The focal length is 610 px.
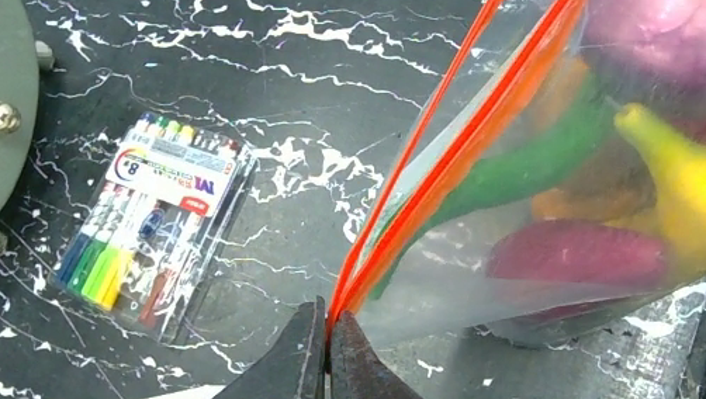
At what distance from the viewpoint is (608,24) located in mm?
205

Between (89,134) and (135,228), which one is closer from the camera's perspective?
(135,228)

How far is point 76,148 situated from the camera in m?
0.460

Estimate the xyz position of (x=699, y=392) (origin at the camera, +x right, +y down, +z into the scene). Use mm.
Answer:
(190, 106, 330)

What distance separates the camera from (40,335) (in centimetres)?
41.3

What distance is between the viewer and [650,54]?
0.204 m

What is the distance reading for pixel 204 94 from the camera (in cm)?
45.3

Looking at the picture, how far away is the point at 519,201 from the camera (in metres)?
0.216

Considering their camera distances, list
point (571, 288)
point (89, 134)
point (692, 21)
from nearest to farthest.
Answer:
point (692, 21)
point (571, 288)
point (89, 134)

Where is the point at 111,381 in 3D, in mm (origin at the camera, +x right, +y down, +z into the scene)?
(-161, 121, 392)

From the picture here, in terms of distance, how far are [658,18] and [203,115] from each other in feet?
1.058

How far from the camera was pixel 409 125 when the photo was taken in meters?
0.413

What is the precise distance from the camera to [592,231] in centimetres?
22.8

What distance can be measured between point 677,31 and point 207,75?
1.104ft

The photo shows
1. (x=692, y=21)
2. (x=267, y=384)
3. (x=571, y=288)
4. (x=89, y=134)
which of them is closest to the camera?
(x=267, y=384)

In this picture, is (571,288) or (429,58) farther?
(429,58)

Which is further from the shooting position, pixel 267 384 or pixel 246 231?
pixel 246 231

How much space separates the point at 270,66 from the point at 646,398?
1.069 ft

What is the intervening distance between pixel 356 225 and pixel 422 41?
0.140 metres

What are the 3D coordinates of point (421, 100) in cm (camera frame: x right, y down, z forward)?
(4.6, -6.6, 41.8)

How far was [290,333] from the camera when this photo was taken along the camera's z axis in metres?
0.119

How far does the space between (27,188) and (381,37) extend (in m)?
0.289

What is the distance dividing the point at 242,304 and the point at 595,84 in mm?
263
